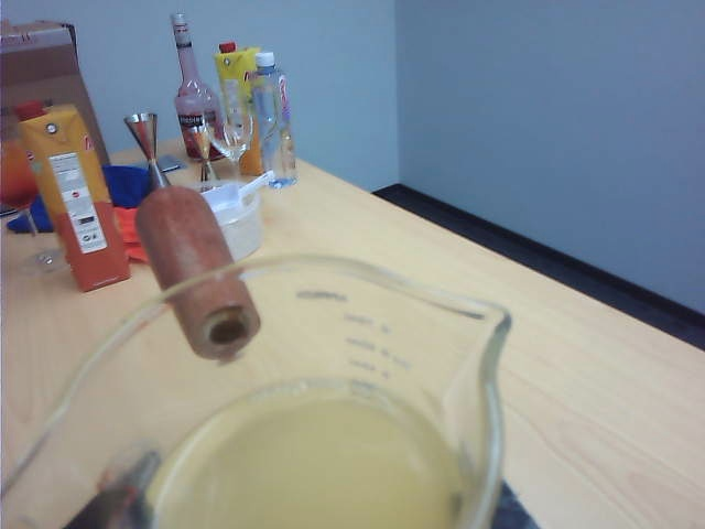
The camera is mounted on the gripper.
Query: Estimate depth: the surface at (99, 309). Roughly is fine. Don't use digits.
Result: two feet
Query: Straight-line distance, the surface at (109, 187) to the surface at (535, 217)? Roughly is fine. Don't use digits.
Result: five feet
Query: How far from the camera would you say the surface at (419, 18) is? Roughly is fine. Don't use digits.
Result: seven feet
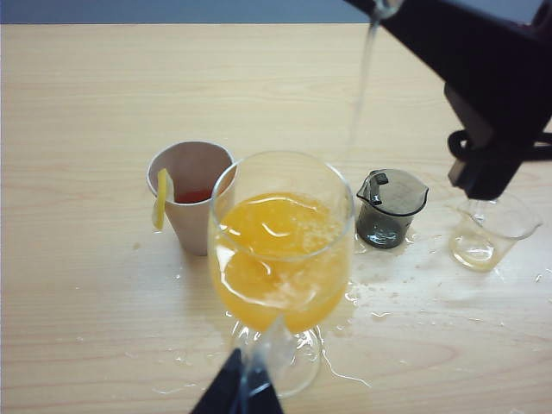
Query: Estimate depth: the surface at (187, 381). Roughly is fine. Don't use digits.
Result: one foot
